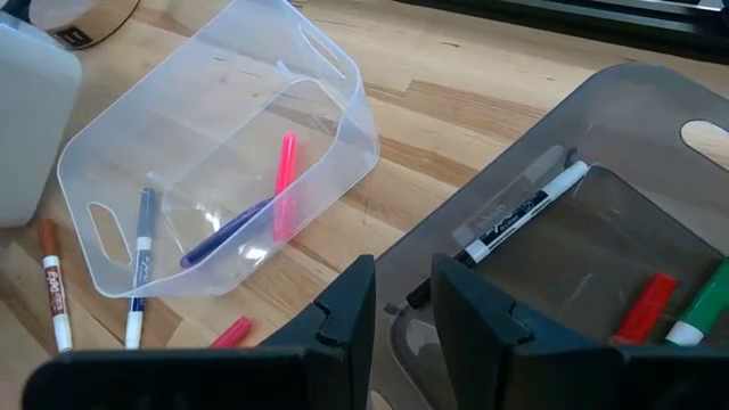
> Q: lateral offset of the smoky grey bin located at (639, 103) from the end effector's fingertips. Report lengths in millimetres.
119mm right
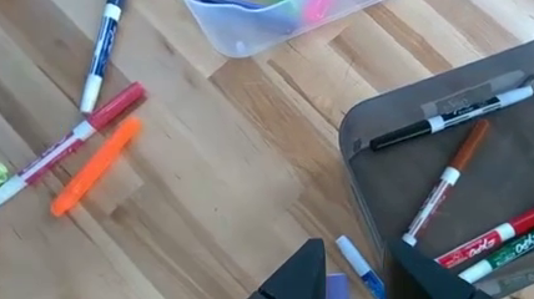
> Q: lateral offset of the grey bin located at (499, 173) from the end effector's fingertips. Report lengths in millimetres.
128mm right
